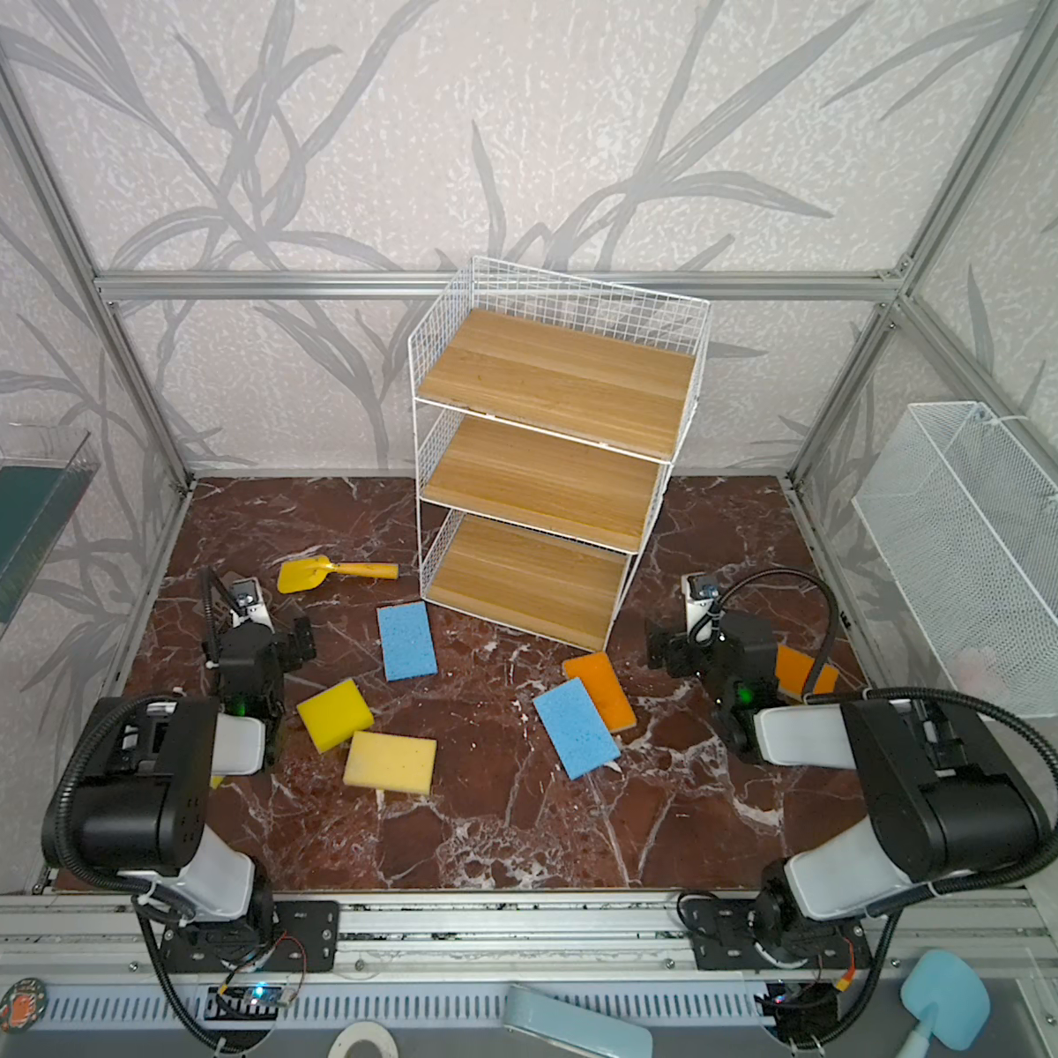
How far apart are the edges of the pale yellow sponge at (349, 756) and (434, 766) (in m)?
0.12
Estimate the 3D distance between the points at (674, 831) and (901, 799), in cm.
41.6
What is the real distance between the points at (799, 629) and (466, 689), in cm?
53.8
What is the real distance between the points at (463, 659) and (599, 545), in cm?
30.1
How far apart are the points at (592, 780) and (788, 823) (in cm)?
25.5
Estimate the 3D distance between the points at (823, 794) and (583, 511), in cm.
49.6
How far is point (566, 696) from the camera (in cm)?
91.7
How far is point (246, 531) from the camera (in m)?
1.16
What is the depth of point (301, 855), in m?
0.81
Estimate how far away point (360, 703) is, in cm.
92.6
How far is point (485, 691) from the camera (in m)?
0.95
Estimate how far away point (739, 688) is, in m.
0.74
